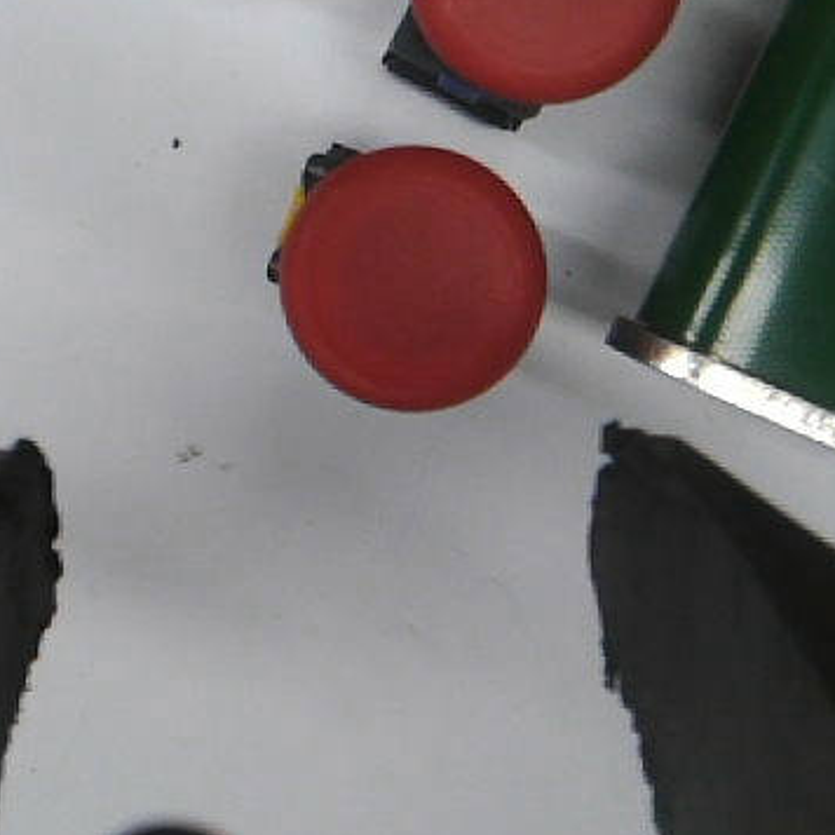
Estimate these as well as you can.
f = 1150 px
### What's the red button at 416,270's width? Measure in inches. Answer in a sentence.
The red button at 416,270 measures 1.5 in across.

